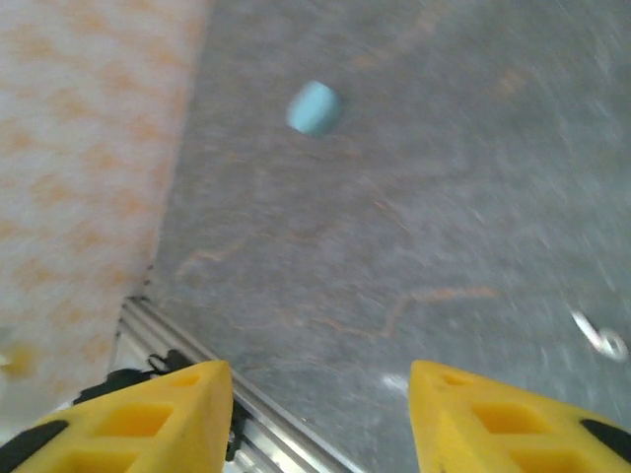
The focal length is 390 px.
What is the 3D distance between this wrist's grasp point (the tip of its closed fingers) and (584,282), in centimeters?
24.6

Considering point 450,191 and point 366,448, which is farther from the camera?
point 366,448

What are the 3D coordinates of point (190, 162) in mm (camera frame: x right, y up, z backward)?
(-215, 119, -641)

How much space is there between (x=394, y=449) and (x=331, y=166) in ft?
0.939

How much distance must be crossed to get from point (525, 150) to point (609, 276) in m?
0.108

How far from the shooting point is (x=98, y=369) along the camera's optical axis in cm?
74.6

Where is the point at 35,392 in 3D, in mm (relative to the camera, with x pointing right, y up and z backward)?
(-504, -283, -676)

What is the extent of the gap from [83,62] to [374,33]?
502mm

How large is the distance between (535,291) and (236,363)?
0.369 m

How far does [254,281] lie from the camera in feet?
1.622

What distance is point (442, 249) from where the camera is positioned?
33.2 centimetres

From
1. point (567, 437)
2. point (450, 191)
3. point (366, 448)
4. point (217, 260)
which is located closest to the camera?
point (567, 437)

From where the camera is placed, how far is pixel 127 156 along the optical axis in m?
0.707

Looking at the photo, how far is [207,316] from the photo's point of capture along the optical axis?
1.825 ft

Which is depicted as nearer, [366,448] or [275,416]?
[366,448]

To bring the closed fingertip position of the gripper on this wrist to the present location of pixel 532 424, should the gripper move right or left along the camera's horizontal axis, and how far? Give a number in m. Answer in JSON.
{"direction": "right", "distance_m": 0.037}

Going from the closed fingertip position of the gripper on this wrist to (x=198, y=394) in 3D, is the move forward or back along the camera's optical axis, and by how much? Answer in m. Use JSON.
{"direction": "back", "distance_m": 0.021}

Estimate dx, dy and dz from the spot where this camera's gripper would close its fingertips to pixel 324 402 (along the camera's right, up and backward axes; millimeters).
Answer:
(5, -140, -304)

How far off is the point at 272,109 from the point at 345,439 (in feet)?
1.308

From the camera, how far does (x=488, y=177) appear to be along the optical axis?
31.2 cm

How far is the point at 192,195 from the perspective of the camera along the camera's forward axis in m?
0.623

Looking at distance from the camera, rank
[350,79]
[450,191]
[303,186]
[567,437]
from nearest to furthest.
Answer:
[567,437] < [450,191] < [350,79] < [303,186]

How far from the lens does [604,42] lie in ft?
0.882

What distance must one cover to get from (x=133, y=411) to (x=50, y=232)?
712 millimetres

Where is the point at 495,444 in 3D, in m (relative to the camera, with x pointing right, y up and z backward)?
(0.026, -0.032, -0.057)

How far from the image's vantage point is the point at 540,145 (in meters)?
0.289

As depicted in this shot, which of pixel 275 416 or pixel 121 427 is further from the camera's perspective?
pixel 275 416
